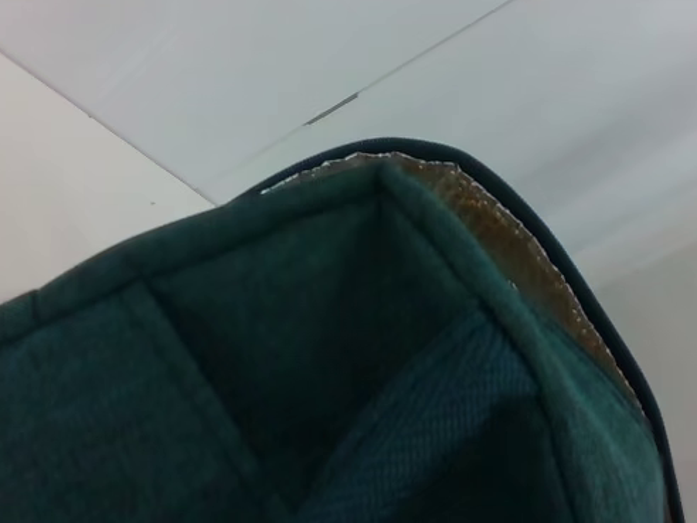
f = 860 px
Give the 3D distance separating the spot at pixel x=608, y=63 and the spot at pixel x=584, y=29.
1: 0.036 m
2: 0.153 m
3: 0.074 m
3
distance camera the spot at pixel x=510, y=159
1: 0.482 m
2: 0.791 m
2
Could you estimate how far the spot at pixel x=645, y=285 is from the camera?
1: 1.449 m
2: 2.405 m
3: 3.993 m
1
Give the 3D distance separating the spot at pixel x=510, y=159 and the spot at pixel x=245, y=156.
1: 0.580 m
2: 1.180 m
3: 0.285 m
3
